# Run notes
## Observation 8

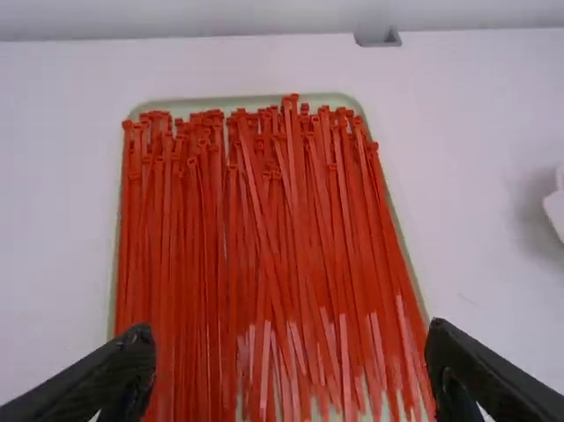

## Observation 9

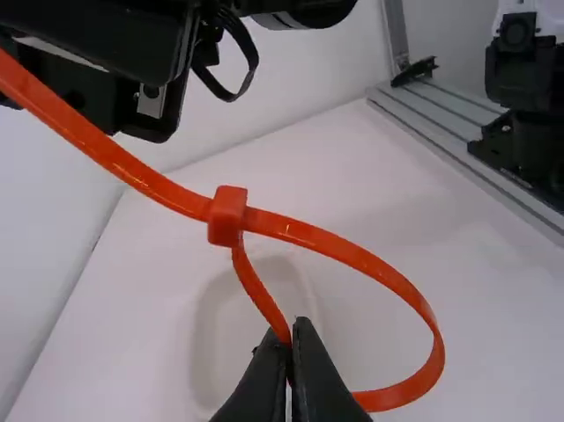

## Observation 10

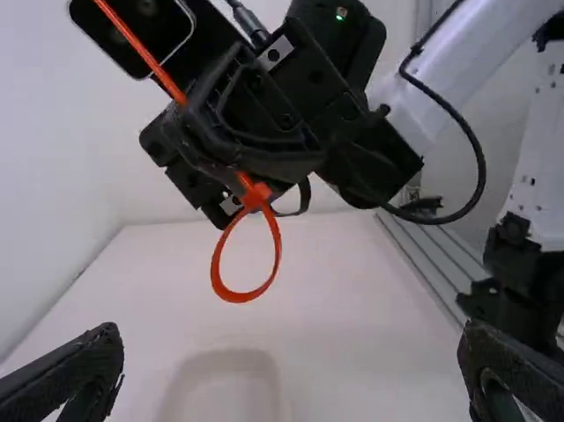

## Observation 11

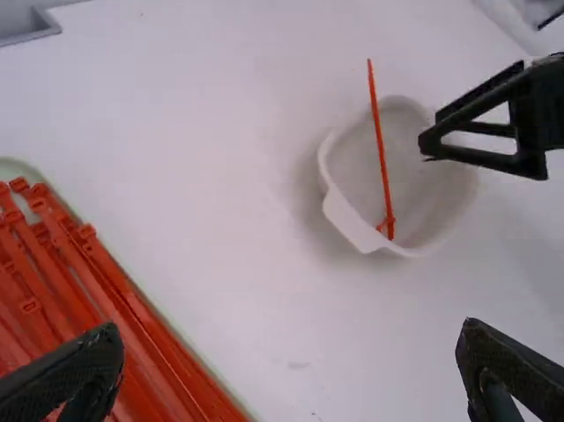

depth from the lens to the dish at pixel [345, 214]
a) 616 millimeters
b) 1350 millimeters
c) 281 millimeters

c

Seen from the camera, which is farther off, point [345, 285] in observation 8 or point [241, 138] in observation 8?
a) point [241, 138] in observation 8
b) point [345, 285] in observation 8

a

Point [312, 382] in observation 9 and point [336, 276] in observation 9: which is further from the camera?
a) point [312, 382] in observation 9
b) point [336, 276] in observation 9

b

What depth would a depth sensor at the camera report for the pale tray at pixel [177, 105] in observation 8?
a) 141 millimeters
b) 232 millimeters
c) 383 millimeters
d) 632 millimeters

c

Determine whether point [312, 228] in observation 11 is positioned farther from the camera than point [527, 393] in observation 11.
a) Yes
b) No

a

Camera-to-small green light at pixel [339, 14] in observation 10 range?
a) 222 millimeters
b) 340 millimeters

a

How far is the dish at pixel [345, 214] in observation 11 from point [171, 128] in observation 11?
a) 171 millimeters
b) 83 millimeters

a

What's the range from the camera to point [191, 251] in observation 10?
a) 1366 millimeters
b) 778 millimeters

b

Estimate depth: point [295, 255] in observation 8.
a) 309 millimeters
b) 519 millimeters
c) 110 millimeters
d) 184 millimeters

a

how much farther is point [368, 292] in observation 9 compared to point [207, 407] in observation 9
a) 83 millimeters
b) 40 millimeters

a

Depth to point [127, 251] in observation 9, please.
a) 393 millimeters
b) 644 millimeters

b

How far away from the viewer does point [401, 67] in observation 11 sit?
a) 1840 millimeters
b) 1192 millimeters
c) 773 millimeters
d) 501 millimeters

d

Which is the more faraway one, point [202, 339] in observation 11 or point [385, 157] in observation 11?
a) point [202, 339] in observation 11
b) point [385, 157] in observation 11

b

